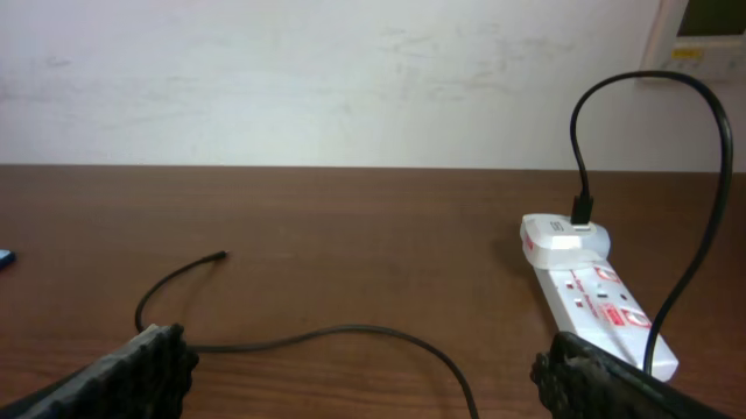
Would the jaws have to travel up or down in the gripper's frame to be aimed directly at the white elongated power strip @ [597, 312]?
It's down in the gripper's frame.
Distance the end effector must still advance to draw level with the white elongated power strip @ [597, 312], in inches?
The white elongated power strip @ [597, 312]: 6.6 in.
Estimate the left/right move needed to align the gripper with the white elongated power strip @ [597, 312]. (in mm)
Roughly 181 mm to the right.
